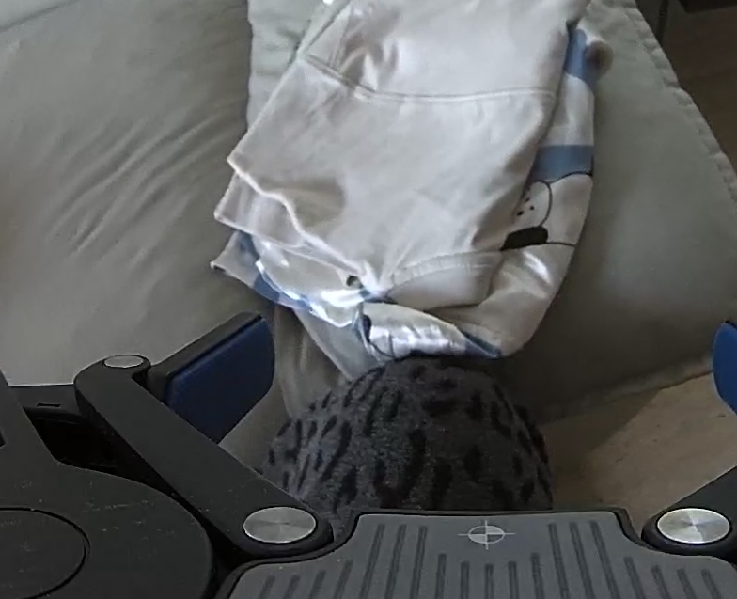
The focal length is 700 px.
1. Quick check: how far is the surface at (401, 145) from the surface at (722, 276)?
They're about 21.8cm apart.
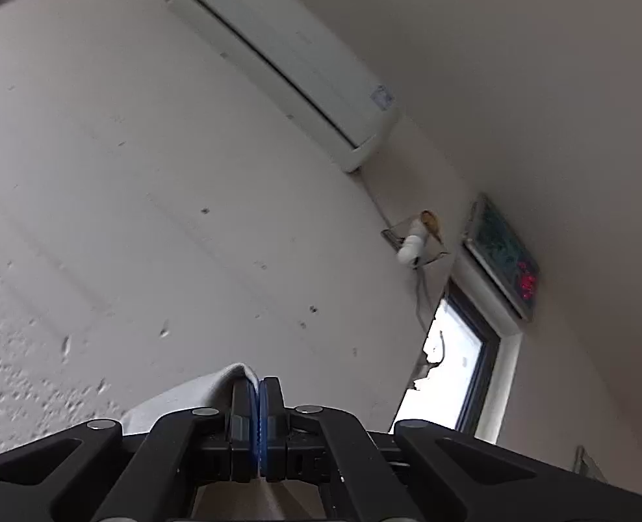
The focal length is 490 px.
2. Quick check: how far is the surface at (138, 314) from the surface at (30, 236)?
They're about 30.8cm apart.
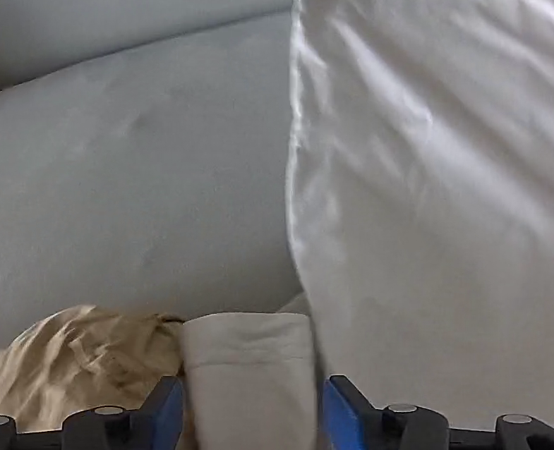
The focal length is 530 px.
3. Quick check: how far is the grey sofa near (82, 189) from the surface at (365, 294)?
They're about 19.5cm apart.
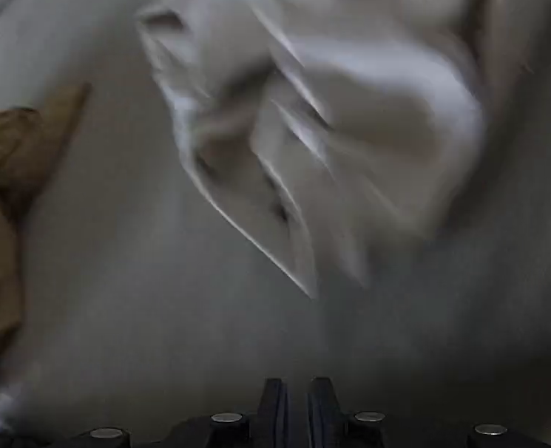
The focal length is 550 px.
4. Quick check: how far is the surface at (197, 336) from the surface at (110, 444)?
They're about 17.5cm apart.
